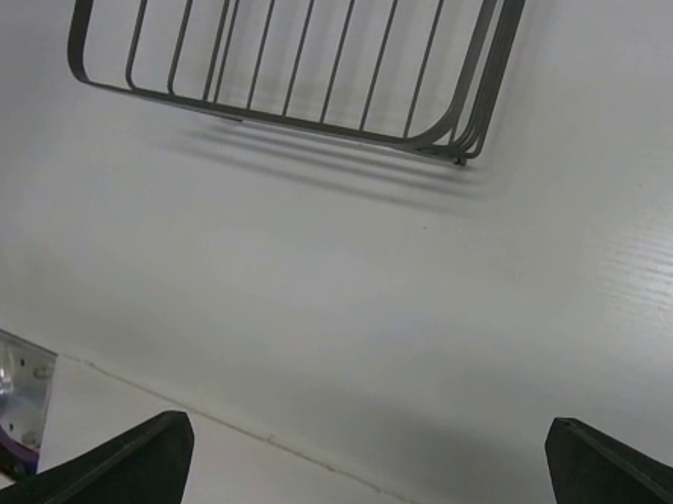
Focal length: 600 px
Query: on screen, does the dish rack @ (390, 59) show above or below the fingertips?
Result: above
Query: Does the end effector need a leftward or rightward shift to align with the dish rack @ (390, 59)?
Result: right
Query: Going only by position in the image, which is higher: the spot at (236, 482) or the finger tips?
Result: the finger tips
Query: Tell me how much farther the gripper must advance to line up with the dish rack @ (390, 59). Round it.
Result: roughly 11 in
